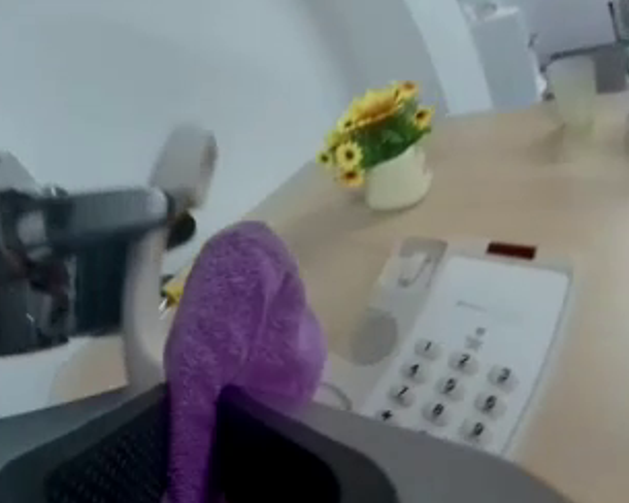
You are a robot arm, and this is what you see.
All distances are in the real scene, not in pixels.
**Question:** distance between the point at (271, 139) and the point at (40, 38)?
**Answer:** 636 millimetres

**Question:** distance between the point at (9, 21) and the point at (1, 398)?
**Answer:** 833 millimetres

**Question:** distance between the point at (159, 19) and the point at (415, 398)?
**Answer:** 872 millimetres

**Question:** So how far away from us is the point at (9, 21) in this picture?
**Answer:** 341 millimetres

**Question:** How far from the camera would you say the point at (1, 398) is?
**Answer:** 391 millimetres

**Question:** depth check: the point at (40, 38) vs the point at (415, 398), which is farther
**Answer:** the point at (40, 38)

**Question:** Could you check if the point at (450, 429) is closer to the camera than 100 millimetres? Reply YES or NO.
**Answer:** NO

